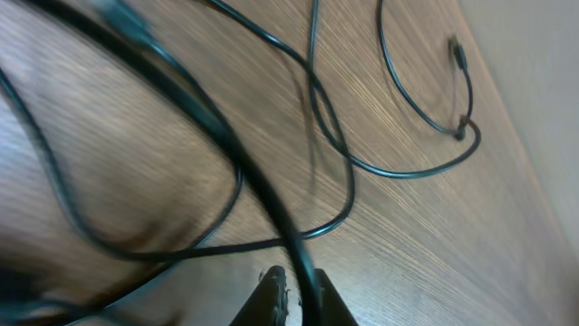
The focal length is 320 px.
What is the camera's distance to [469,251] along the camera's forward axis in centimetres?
31.8

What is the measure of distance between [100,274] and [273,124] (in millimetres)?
99

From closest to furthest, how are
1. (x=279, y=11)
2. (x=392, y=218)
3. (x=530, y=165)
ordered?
(x=279, y=11)
(x=392, y=218)
(x=530, y=165)

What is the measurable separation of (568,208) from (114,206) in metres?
0.714

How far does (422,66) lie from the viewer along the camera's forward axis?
271 millimetres

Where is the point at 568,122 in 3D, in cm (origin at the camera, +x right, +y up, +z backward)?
(36.3, 5.3, -40.0)

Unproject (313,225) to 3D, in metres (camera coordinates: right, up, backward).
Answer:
(0.014, -0.035, -0.181)

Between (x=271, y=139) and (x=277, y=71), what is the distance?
36mm

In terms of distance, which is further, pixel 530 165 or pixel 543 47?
pixel 530 165

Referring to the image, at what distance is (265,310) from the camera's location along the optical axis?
6.6 centimetres

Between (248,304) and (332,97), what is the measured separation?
5.93 inches

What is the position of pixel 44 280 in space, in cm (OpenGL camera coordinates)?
(-7.9, -3.8, -10.4)

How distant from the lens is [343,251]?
7.72 inches

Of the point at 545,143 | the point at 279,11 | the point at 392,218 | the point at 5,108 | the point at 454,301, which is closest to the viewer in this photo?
the point at 5,108

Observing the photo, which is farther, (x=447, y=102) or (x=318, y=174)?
(x=447, y=102)

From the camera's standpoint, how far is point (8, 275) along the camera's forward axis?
0.325 feet

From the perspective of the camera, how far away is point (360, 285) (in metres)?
0.205

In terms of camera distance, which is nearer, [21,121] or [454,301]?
[21,121]

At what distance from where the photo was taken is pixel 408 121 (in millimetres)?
252

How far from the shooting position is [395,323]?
0.228m

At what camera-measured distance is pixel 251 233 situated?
155 millimetres

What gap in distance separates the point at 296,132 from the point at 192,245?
79 millimetres

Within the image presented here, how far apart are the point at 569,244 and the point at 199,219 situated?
824 mm
